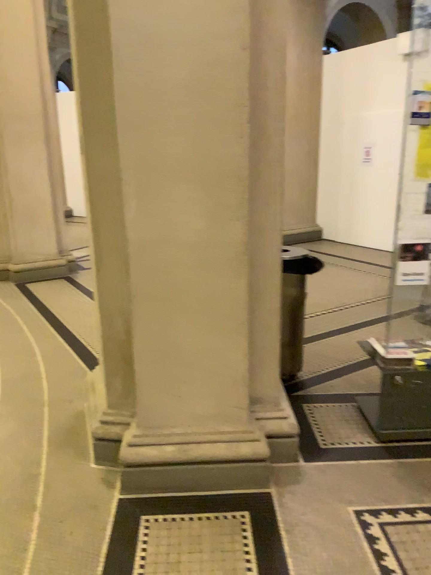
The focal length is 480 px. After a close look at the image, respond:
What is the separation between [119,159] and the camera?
200 cm

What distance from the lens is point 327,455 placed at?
2467 millimetres

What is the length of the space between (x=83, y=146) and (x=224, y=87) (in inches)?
28.6

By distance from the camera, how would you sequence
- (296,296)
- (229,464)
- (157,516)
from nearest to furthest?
1. (157,516)
2. (229,464)
3. (296,296)

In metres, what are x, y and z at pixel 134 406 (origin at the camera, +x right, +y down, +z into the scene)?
(-0.38, 0.59, 2.25)

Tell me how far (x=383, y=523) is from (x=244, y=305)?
1.10 meters

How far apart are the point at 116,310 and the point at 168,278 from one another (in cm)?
38

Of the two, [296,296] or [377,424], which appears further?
[296,296]

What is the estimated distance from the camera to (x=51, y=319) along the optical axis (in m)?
4.50

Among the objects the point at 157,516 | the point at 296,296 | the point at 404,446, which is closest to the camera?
the point at 157,516

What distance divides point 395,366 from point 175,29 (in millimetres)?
1936

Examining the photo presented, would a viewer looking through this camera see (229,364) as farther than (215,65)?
Yes

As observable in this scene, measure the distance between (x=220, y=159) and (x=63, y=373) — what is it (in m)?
2.21

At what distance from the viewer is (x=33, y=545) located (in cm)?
193

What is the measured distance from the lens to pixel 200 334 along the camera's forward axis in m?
2.14

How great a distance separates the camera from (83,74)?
2.06 meters

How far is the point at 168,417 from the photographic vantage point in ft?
7.38

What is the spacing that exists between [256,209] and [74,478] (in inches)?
62.0

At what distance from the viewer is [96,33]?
6.47 ft

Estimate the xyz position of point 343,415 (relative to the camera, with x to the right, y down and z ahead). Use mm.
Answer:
(771, 803, 2846)

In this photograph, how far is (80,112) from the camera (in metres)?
2.13

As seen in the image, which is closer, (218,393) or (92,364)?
(218,393)

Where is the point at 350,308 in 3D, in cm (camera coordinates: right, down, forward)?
(137, 27, 480)
